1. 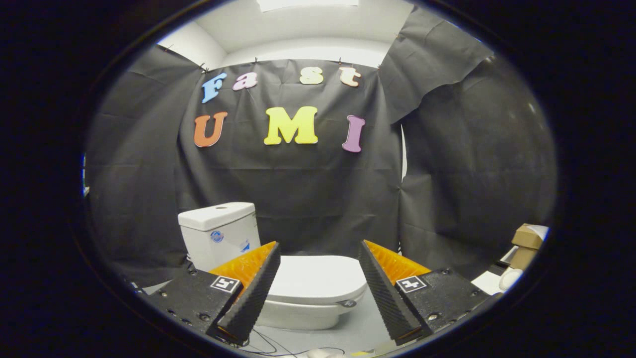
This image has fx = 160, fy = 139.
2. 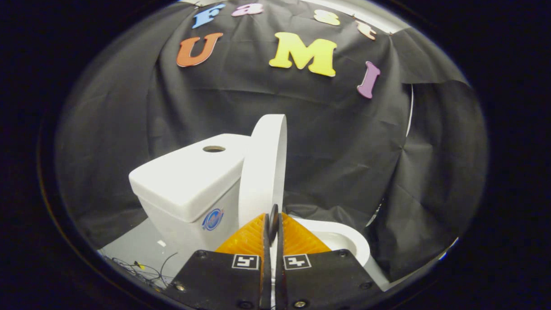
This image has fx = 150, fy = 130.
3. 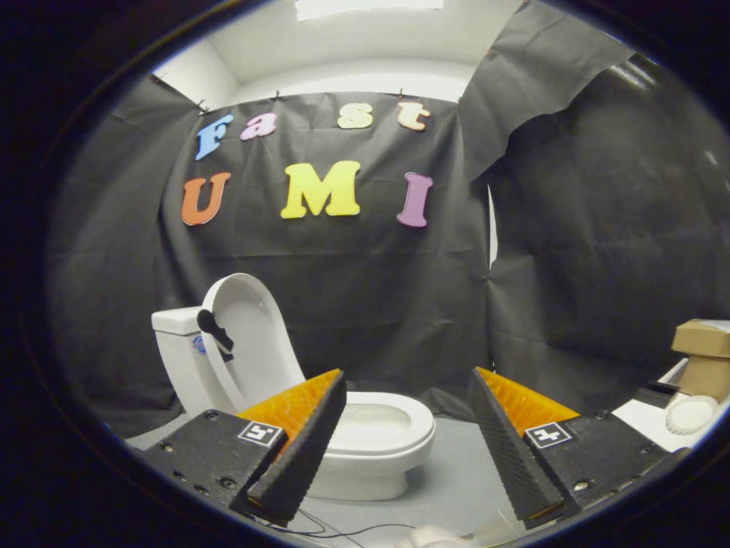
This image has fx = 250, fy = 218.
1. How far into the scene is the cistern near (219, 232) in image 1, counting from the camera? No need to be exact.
40 centimeters.
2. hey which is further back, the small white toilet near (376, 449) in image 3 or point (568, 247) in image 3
Point (568, 247) in image 3.
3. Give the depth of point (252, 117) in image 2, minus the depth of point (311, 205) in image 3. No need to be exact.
-29 centimeters.
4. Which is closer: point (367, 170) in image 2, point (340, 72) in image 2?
Point (340, 72) in image 2.
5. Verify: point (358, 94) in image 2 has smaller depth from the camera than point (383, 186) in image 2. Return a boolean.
True
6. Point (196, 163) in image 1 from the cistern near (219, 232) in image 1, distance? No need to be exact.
98 centimeters.
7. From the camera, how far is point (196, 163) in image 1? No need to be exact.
98 centimeters.
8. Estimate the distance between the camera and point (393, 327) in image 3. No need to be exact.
122 centimeters.
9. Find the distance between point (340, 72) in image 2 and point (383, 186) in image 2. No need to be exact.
101 centimeters.
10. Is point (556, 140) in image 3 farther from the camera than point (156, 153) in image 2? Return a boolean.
False
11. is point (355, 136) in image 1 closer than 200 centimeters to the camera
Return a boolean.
True
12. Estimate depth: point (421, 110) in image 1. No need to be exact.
70 centimeters.
